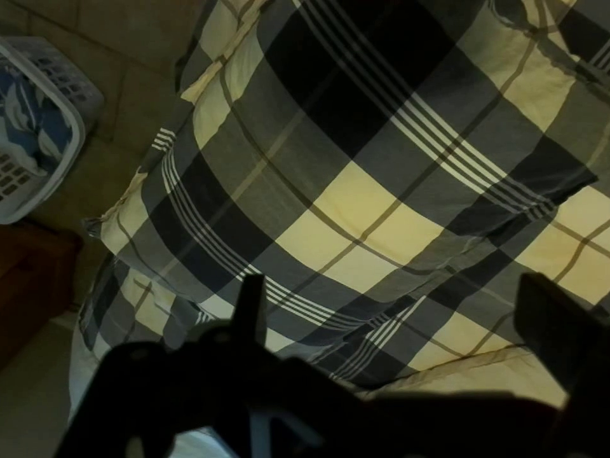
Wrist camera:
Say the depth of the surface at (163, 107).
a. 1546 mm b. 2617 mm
a
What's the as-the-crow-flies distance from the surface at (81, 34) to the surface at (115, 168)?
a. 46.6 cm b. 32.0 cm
a
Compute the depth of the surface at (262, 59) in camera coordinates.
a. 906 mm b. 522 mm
b
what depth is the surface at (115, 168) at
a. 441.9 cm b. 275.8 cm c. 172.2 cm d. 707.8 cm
c
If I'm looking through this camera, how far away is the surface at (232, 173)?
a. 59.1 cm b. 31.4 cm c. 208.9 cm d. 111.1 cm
a
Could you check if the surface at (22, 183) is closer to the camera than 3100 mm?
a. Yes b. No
a
